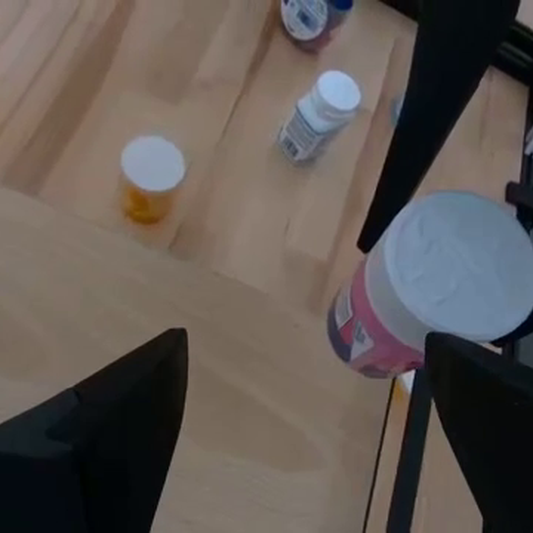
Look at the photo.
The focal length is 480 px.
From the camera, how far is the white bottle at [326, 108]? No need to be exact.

Looks like 16 inches.

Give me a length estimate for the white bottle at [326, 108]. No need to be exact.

I'd say 4 inches.

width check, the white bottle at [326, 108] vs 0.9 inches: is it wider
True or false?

true

